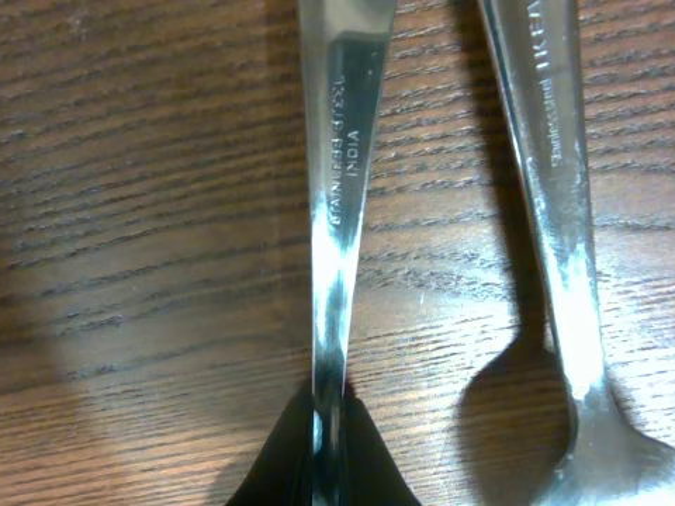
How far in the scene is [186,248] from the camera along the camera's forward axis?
8.6 centimetres

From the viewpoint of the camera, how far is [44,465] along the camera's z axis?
0.102 meters

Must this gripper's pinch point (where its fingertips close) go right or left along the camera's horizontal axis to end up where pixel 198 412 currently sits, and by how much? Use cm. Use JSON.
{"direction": "left", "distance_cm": 2.7}

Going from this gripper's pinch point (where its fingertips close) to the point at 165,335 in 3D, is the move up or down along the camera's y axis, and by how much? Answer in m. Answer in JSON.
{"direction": "up", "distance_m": 0.018}

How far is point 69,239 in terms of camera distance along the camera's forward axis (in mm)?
84

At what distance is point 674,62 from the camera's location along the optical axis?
0.259 ft

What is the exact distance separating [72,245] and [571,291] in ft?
0.312

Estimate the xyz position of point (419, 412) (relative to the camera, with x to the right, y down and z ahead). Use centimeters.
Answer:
(1.8, 3.5, 10.2)

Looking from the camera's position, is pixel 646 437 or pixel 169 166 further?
pixel 646 437

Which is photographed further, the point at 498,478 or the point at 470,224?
the point at 498,478

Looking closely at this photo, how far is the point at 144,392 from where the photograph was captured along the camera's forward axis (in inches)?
3.81

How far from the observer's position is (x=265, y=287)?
0.292 ft

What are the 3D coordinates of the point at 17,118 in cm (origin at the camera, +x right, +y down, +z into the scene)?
(-5.5, -2.3, 7.6)

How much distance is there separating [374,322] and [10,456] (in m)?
0.088

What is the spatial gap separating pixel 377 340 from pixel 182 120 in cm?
5.7

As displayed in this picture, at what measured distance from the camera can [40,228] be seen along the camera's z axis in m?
0.083

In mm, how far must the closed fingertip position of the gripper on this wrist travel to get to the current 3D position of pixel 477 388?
35

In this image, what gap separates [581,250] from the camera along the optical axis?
0.085m

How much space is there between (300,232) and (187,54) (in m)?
0.036

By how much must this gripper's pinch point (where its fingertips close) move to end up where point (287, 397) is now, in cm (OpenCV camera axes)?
(-0.7, -0.3, 0.4)

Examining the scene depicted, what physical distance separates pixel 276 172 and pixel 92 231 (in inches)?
1.45

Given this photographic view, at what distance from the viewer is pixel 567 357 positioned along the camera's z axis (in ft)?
0.305

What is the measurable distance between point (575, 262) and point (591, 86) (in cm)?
3.1

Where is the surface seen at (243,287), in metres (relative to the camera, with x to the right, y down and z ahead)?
(-0.018, 0.007, 0.089)

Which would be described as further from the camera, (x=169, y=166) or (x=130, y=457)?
(x=130, y=457)
